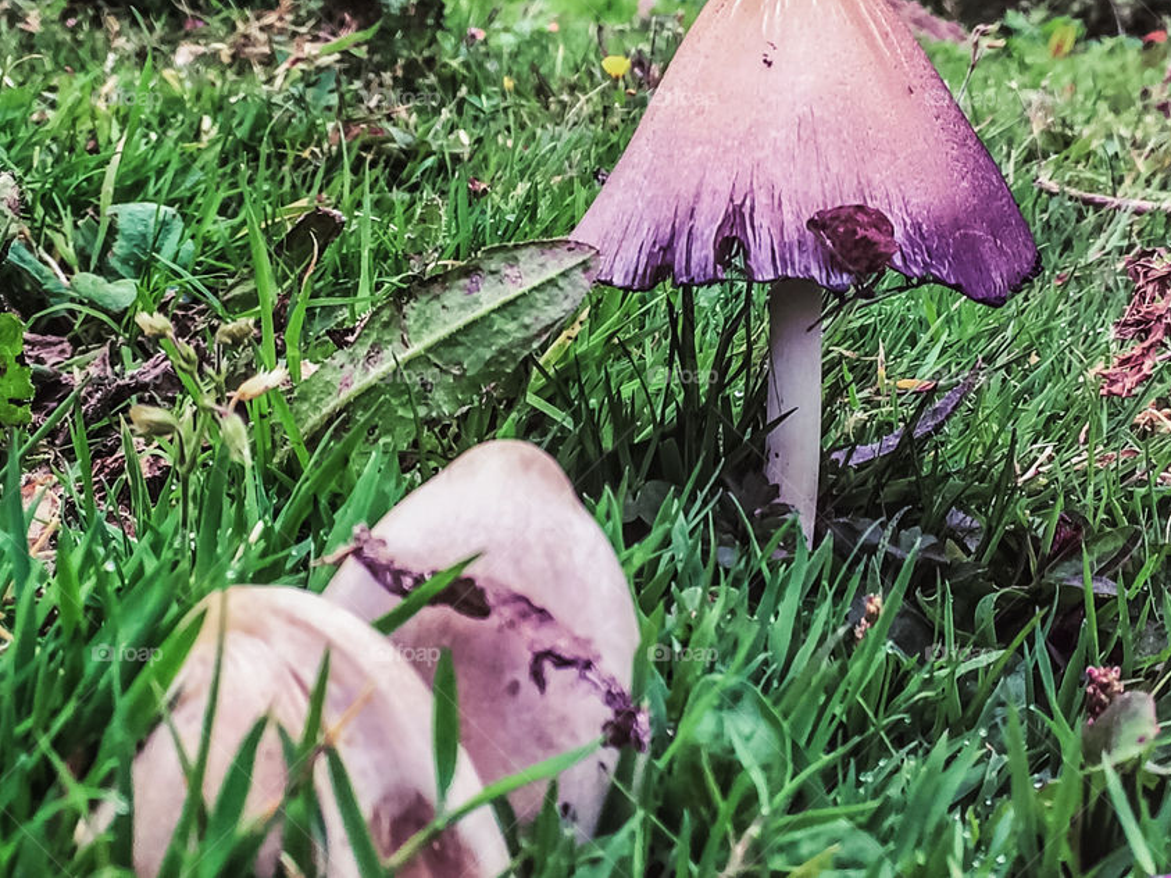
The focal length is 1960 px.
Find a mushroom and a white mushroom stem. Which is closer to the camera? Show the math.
Mushroom: at (806, 171), depth ~ 24.0 cm
White mushroom stem: at (795, 395), depth ~ 26.6 cm
Compare the depths: 24.0 < 26.6
Closer: mushroom
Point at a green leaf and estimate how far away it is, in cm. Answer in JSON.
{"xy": [446, 339], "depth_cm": 27.6}
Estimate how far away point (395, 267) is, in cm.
34.5
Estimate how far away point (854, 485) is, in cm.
28.6
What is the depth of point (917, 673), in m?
0.24
